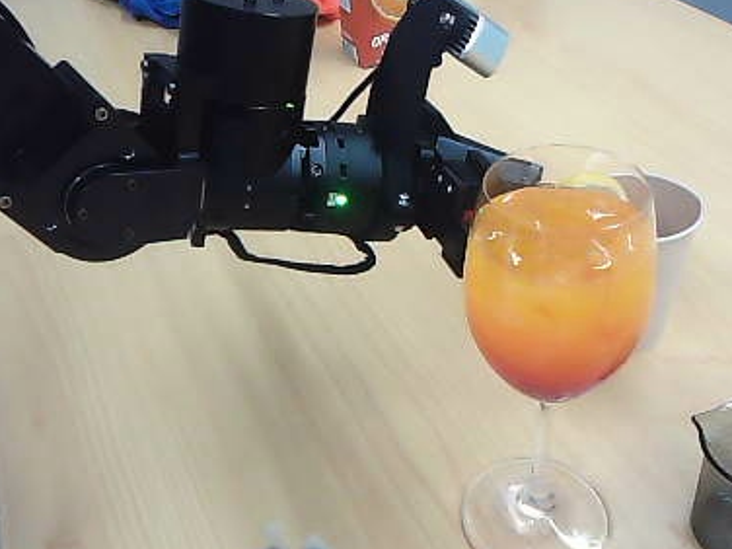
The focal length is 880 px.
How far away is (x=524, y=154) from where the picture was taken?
0.365 meters

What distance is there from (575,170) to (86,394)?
0.342 meters

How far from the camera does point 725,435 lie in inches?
16.76

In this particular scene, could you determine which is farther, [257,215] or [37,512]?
[37,512]

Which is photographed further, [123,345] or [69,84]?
[123,345]

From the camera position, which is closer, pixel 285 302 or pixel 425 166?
pixel 425 166

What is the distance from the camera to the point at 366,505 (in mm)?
472

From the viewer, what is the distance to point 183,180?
379 mm

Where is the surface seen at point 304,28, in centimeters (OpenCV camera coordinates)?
(-2.7, -10.7, 38.0)

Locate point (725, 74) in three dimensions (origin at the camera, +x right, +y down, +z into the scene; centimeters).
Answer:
(35.3, -19.6, 85.9)

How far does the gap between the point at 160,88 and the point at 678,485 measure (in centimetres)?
33.1

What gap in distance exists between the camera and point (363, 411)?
525mm

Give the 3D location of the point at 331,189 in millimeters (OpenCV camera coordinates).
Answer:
(-16, -40, 416)

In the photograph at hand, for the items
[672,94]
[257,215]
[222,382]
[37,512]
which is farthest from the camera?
[672,94]

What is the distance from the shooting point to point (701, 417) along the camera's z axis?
0.431 meters

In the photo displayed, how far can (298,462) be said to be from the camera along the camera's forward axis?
1.628ft

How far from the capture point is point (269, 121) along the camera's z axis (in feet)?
1.287

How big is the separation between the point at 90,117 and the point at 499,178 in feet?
0.544

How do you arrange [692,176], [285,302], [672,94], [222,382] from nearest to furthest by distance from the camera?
[222,382], [285,302], [692,176], [672,94]

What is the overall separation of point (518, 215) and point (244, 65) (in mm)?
135

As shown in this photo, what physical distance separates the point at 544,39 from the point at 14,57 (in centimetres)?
72.5

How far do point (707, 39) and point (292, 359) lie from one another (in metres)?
0.629

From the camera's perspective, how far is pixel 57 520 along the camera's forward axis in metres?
0.474
